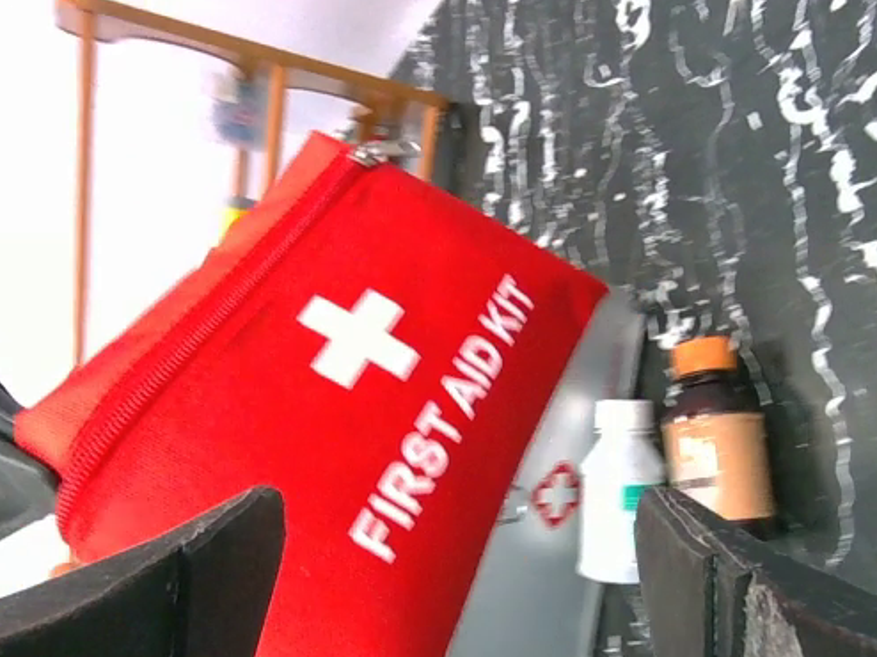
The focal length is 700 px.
[request] Would a sideways shift to the camera's left take the gripper away from or toward the white bottle located at (624,462)? Return JSON.
[reply] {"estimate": "away from"}
[request] Suppose the white bottle located at (624,462) leans over sideways onto the red pouch located at (363,356). Which side of the white bottle located at (624,462) should be propped, left or right, camera's view? Return JSON.
[reply] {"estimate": "left"}
[request] If a robot cleared objects in order of distance from the camera, nearest first, would the red pouch located at (363,356) be cleared before the white bottle located at (624,462)? Return JSON.
[reply] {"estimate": "yes"}
